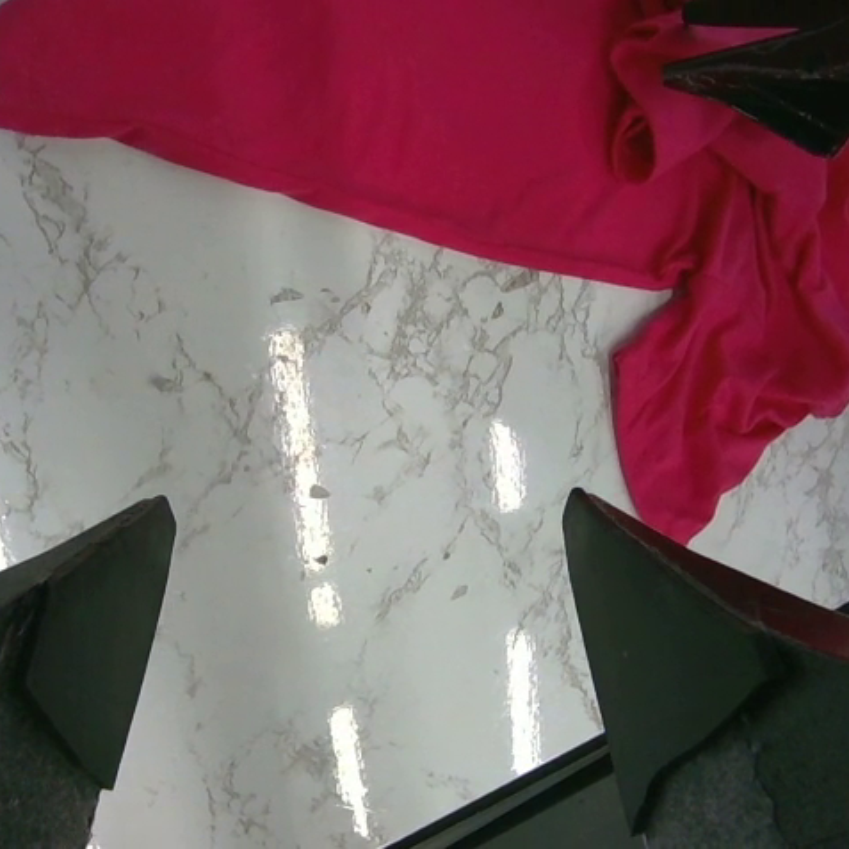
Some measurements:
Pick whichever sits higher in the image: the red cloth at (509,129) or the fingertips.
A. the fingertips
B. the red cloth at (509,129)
B.
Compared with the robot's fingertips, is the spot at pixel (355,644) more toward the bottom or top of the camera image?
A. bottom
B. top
A.
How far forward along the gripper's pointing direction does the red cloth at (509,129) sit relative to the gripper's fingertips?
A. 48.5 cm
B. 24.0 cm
B.
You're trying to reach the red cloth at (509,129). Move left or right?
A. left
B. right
B.
